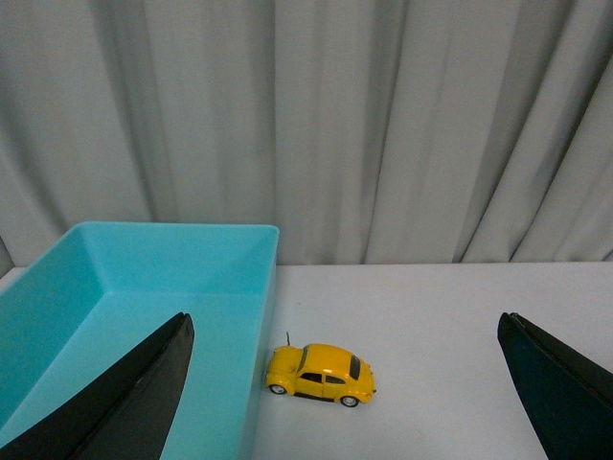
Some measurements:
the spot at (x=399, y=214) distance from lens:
504 mm
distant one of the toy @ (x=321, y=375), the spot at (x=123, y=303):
the spot at (x=123, y=303)
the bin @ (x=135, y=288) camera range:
491 mm
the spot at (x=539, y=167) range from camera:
478 mm
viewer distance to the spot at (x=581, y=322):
469 mm
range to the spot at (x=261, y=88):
416 mm
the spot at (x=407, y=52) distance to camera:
385 mm
